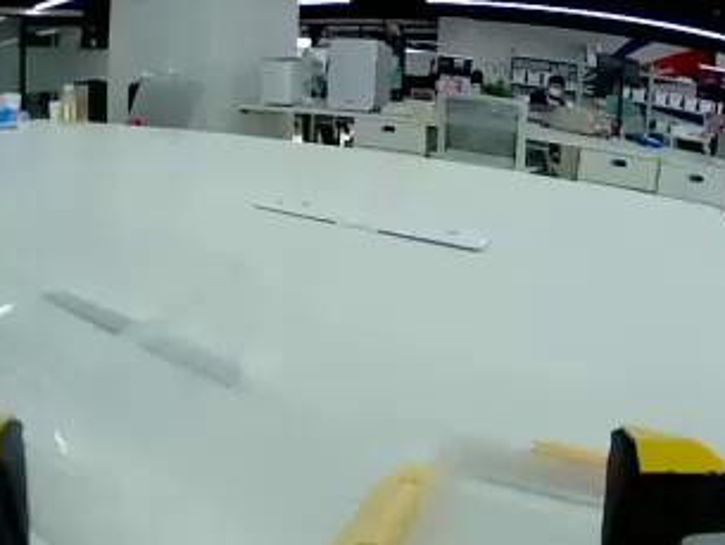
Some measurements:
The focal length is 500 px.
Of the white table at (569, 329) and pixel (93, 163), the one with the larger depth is pixel (93, 163).
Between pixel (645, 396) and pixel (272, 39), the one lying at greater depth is pixel (272, 39).
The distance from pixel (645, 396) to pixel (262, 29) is 12 ft.
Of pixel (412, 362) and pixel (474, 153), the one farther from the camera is pixel (474, 153).
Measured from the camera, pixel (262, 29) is 11 ft away.
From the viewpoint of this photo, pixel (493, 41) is 18 ft away.
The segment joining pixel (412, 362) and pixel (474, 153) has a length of 7 ft.
